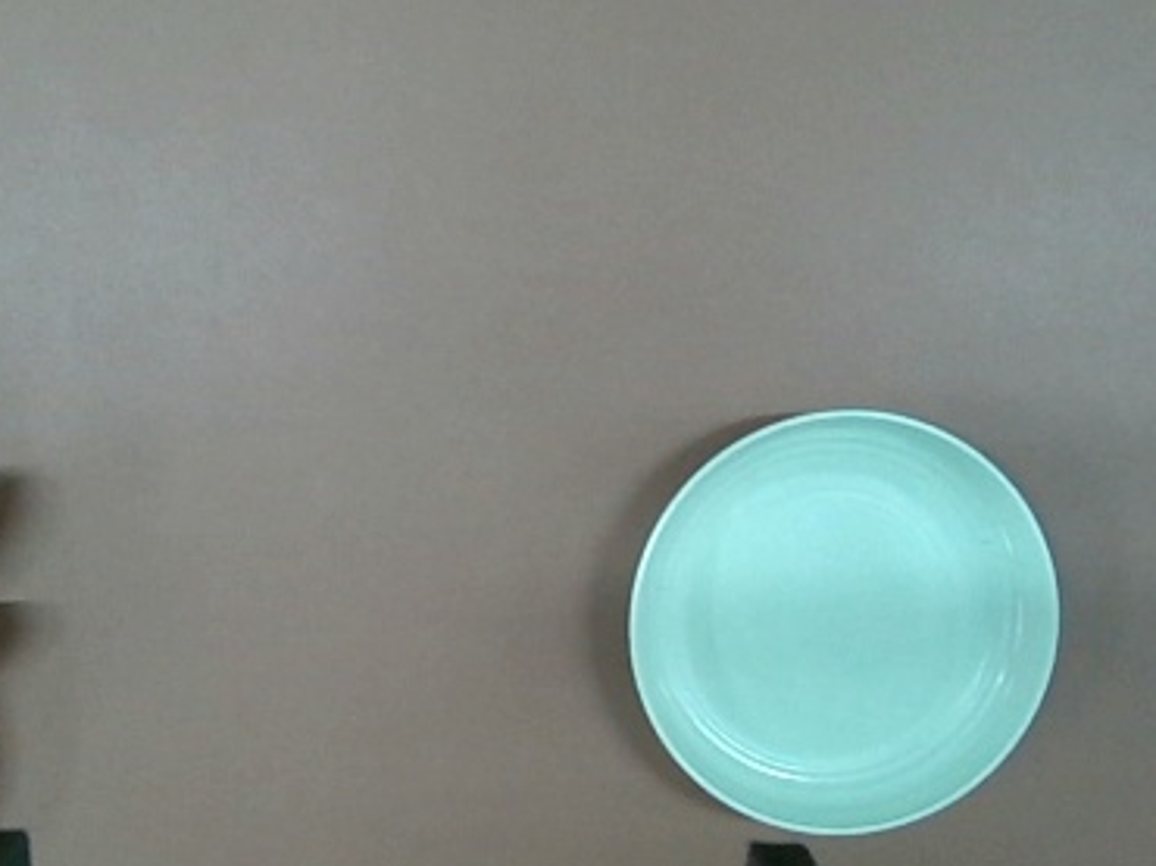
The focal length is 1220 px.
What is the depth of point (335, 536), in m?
0.574
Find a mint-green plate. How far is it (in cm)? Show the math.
Position in the image: (848, 595)
Opposite edges: (632, 622), (1057, 622)
Span in the image = 1057 - 632 = 425 px
Actual span ≈ 19.5 cm
Depth = focal length × actual span / span in the image = 1220 × 19.5 / 425 = 56.0 cm
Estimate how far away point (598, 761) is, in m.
0.583
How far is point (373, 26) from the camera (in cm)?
55.3
